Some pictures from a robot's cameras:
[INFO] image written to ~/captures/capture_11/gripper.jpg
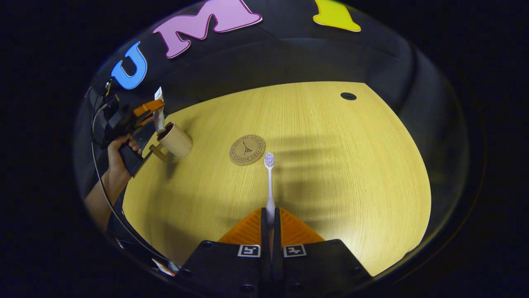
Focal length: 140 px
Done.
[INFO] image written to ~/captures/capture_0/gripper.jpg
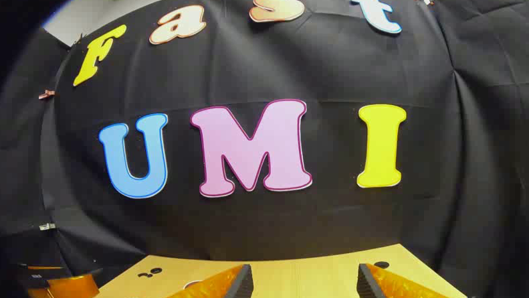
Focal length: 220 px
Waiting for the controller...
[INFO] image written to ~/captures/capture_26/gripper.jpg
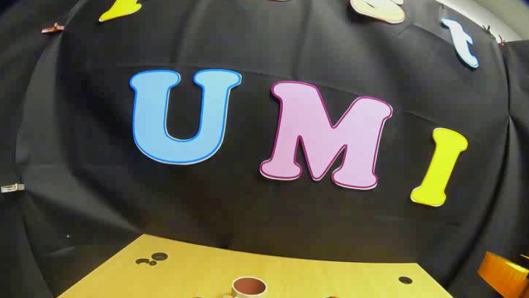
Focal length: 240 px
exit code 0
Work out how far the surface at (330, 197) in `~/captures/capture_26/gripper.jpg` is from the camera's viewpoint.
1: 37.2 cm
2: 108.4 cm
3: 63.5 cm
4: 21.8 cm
3
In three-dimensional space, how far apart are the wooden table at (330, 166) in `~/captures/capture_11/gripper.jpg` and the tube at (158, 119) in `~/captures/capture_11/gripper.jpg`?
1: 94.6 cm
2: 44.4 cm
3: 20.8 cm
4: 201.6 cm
2
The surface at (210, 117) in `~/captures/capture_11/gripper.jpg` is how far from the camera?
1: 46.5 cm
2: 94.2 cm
1
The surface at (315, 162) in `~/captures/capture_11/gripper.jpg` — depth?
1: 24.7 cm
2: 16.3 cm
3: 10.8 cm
1
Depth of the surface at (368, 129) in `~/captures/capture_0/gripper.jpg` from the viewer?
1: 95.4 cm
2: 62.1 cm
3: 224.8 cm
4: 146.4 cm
2
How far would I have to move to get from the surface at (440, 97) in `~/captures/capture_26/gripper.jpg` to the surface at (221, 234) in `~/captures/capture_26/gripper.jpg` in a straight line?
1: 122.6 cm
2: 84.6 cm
2
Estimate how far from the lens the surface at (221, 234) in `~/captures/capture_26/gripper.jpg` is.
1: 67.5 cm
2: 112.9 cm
1
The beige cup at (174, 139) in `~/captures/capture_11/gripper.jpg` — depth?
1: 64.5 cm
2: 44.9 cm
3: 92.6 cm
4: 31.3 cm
4
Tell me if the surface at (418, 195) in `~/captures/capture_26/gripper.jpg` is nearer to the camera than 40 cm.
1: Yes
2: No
2
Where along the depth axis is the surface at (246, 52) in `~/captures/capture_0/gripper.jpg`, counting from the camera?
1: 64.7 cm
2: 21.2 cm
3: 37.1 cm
1
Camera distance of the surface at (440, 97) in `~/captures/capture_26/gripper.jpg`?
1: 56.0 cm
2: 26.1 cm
1
